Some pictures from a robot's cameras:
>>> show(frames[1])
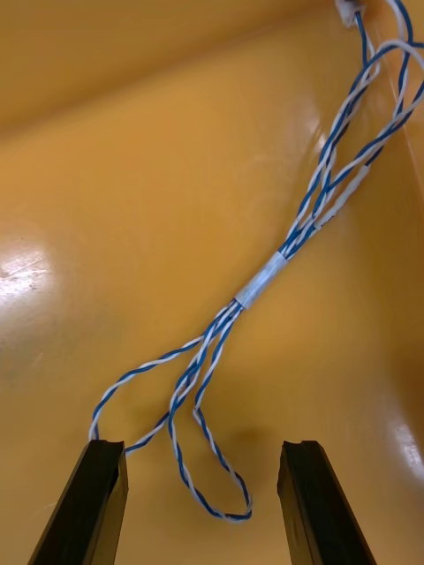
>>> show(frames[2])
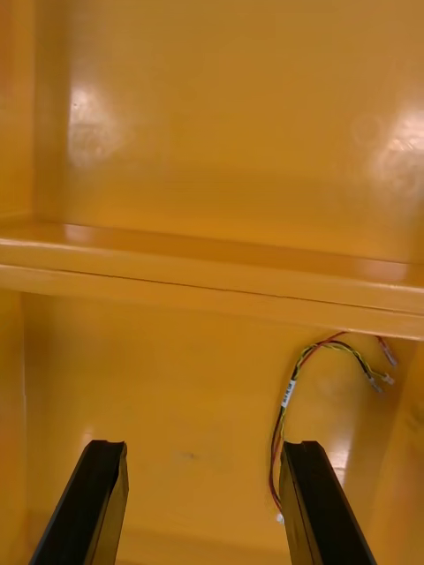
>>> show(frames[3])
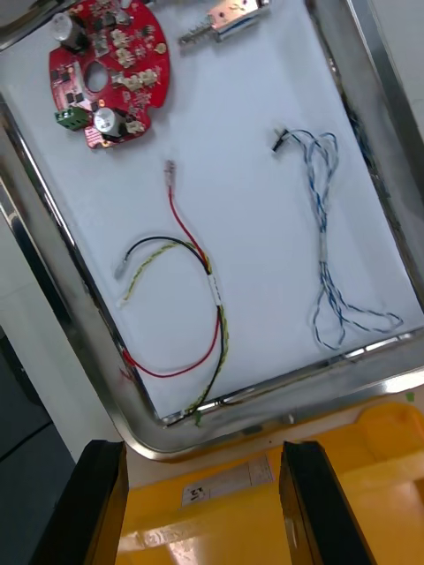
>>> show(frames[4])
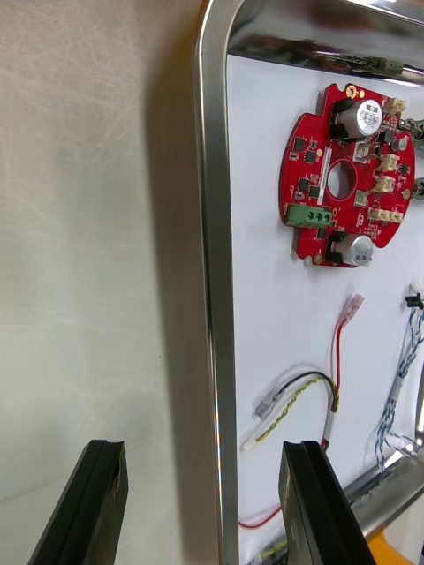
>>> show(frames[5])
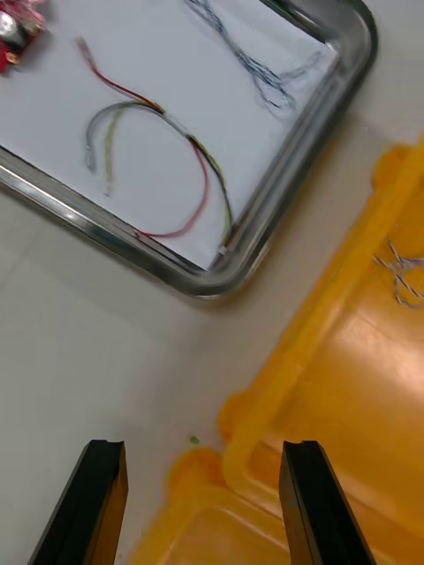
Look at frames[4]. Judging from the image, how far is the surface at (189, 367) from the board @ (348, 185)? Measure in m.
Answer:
0.134 meters
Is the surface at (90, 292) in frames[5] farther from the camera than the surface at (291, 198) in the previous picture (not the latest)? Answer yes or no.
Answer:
yes
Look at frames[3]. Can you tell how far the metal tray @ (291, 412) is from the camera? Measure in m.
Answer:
0.239 meters
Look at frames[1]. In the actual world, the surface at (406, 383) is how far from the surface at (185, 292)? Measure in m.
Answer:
0.081 meters
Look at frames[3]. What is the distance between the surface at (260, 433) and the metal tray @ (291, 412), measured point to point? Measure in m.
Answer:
0.027 meters
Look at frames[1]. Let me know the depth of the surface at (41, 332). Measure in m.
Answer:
0.112 meters
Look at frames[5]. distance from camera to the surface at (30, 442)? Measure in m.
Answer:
0.266 meters
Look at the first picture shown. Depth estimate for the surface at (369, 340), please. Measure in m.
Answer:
0.115 meters
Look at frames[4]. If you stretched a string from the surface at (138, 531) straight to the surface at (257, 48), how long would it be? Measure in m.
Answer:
0.240 meters
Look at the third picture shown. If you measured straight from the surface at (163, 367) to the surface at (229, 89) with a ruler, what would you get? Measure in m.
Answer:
0.205 meters
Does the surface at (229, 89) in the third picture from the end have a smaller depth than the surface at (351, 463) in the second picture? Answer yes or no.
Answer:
yes
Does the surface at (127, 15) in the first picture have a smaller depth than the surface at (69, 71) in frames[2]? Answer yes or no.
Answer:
yes
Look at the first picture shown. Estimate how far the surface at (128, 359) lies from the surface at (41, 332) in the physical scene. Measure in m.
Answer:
0.029 meters
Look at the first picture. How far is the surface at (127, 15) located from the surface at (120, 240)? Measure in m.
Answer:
0.058 meters
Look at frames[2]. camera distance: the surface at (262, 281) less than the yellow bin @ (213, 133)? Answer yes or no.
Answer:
yes
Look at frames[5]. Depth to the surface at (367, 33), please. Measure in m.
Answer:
0.287 meters
